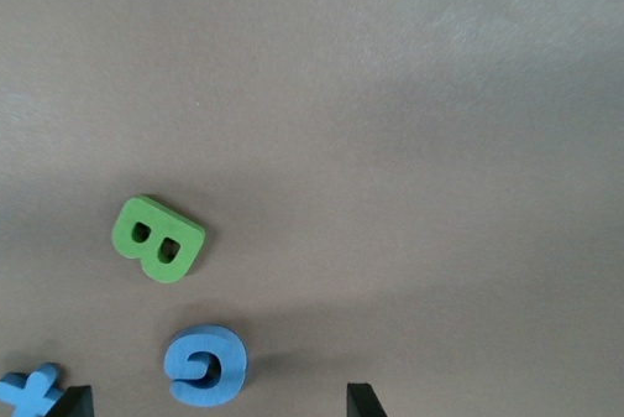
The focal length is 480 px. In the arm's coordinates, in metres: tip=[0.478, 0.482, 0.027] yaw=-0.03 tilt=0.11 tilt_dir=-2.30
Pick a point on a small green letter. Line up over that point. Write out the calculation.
Small green letter: pixel (151, 233)
Spot straight below the gripper: (226, 367)
Error right in the picture ≈ -0.026 m
Error up in the picture ≈ 0.053 m
Picture right, in the arm's axes = (cos(yaw), sin(yaw)) = (cos(-0.03), sin(-0.03)) = (1.000, -0.030)
Picture up, in the arm's axes = (-sin(yaw), cos(yaw)) = (0.030, 1.000)
Move = error right × picture right + error up × picture up = -0.026 × (1.000, -0.030) + 0.053 × (0.030, 1.000) = (-0.024, 0.054) m
Target = tip + move = (0.478, 0.482) + (-0.024, 0.054) = (0.454, 0.536) m
Length of the move = √((-0.024)² + 0.054²) = 0.059 m
Already lined up (within 0.02 m)? 0.059 ≥ 0.02, so no
